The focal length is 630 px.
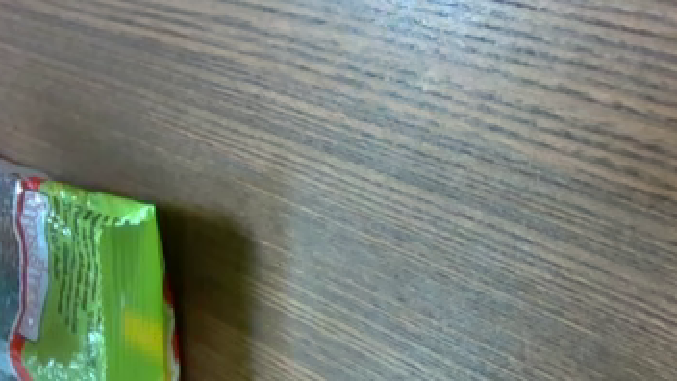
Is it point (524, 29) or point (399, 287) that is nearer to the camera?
point (524, 29)

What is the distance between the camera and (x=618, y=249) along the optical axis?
0.117m

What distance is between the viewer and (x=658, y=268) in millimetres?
112

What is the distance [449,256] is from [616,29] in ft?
0.200

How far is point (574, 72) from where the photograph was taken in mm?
117

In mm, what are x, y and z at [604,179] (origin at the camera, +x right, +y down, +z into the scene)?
(52, -2, 117)

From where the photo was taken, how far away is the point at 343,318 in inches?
6.64

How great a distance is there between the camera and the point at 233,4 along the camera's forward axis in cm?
17.1

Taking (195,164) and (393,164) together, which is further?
(195,164)

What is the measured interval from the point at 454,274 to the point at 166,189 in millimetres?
102

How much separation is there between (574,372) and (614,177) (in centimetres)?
4.4

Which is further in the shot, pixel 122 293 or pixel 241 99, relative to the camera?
pixel 122 293

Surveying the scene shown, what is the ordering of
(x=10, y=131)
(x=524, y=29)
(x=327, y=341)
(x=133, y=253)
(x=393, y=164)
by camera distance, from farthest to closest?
(x=10, y=131) → (x=133, y=253) → (x=327, y=341) → (x=393, y=164) → (x=524, y=29)

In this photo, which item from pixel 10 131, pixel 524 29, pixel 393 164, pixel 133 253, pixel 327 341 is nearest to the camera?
pixel 524 29

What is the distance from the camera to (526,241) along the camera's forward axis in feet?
0.426

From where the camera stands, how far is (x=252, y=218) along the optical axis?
0.183m

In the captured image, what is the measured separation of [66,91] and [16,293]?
7.1cm

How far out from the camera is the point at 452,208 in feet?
0.460

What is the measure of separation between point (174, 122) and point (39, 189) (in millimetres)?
54

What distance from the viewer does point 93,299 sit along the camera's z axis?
20.0cm

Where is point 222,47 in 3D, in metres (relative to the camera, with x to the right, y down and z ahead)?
(-0.030, -0.037, 0.177)

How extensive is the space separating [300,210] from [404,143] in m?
0.039

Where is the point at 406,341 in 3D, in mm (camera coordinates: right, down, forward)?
(18, 38, 156)
